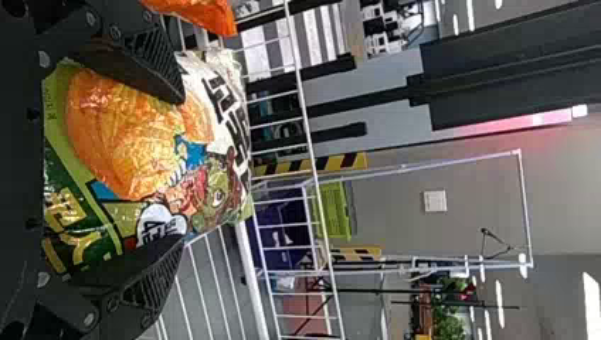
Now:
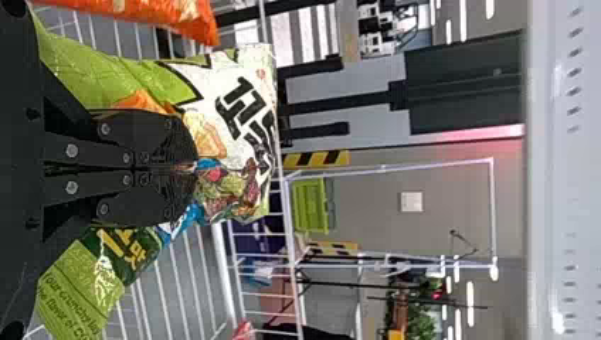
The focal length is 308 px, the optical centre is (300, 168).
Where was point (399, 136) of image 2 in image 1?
[420, 133]
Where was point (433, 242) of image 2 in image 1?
[462, 243]
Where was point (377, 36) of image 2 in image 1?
[383, 36]
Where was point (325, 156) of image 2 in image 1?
[342, 159]
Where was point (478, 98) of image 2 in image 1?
[503, 86]
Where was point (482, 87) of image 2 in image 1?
[507, 74]
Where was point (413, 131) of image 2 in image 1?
[434, 126]
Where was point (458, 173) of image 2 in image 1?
[483, 168]
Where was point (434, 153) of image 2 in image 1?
[455, 149]
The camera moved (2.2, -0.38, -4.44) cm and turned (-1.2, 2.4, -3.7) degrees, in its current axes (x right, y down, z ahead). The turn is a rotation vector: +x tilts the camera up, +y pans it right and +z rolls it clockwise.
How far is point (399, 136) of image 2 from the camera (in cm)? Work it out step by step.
Match in image 1: (420, 133)
Lens distortion: small
Corrected for the turn = (420, 133) rotated by (1.2, -2.4, 3.7) degrees = (408, 134)
Parallax in x = 408 - 399 = 9 px, too small to triangulate
Depth by eye ~ 195.0 cm
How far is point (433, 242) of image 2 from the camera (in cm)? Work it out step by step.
Match in image 1: (462, 243)
Lens distortion: small
Corrected for the turn = (462, 243) rotated by (1.2, -2.4, 3.7) degrees = (440, 244)
Parallax in x = 440 - 433 = 7 px, too small to triangulate
Depth by eye ~ 191.5 cm
